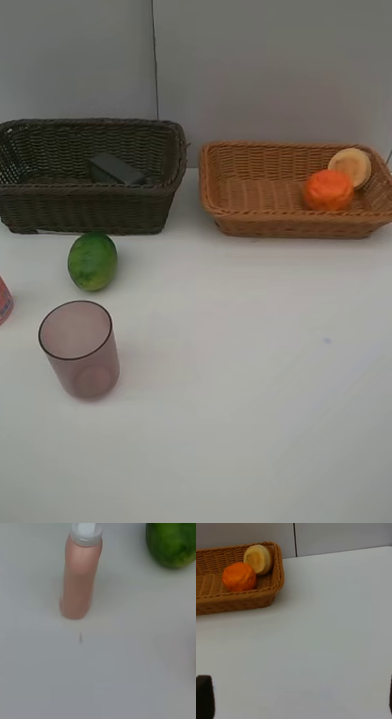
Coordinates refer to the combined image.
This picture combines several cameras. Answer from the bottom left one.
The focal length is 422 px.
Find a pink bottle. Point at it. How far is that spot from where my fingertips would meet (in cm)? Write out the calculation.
Where the fingertips would meet: at (64, 688), depth ≈ 12.4 cm
Pink bottle: at (79, 575), depth ≈ 36.7 cm
Forward = object depth − fingertip depth = 36.7 − 12.4 = 24.3 cm
Right of the fingertips ≈ 1.9 cm
Down from the fingertips ≈ -3.9 cm
Total distance = √(forward² + right² + down²) = √(24.3² + 1.9² + (-3.9)²) = 24.7 cm
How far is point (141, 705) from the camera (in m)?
0.38
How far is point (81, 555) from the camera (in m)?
0.35
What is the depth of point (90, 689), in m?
0.38
